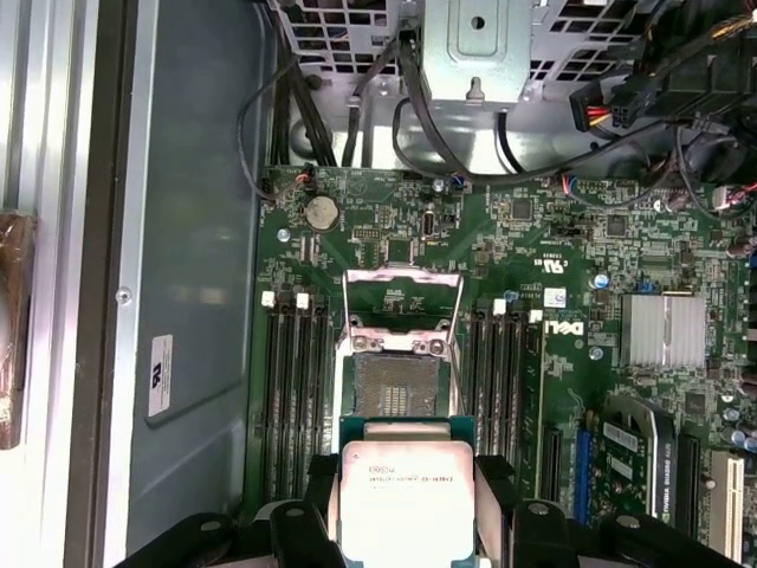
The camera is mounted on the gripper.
(1) If this image were split down the middle into two tiles, which tile would lack the part of the motherboard @ x=532, y=243, right or left?
Solution: left
(2) If the image were rotated by two quarter turns, would the motherboard @ x=532, y=243 sit on the left or right?
Solution: left
